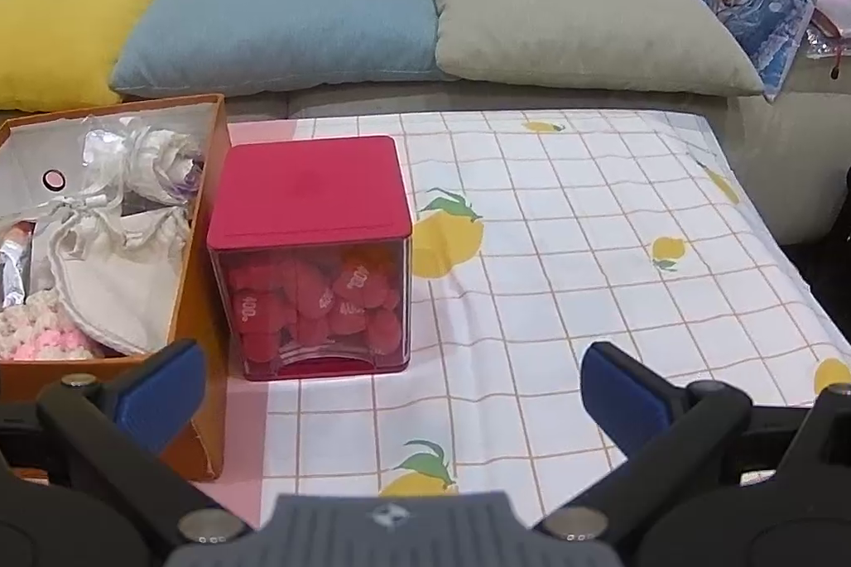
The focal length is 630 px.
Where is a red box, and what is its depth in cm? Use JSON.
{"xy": [310, 229], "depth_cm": 35.6}
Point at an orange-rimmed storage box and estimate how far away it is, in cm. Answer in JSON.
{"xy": [12, 174], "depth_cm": 49.5}
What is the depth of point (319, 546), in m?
0.05
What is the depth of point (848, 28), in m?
0.79
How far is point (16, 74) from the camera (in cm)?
72.0
